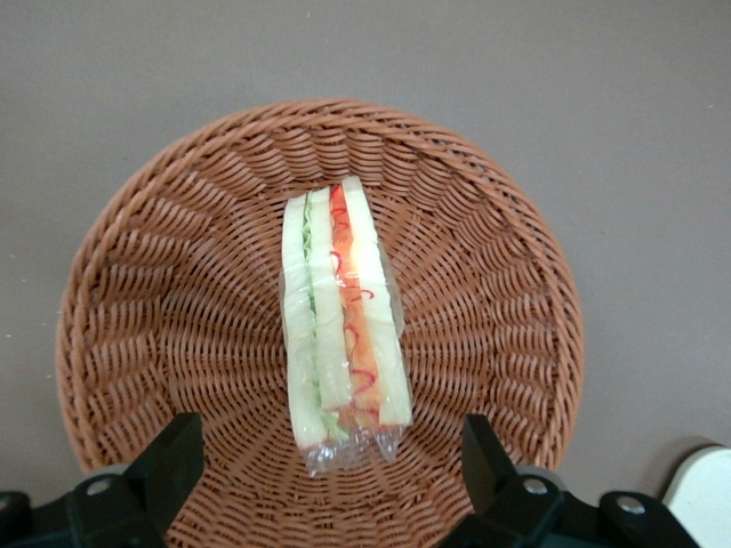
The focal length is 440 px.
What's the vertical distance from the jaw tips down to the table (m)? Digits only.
0.136
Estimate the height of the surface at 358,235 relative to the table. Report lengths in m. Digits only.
0.077
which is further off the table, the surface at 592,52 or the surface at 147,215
surface at 147,215
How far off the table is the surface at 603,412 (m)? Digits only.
0.000
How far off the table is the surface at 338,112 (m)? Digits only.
0.051
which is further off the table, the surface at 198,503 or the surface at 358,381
surface at 358,381
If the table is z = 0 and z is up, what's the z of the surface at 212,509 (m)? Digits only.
0.027
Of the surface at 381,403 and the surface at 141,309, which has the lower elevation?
surface at 141,309
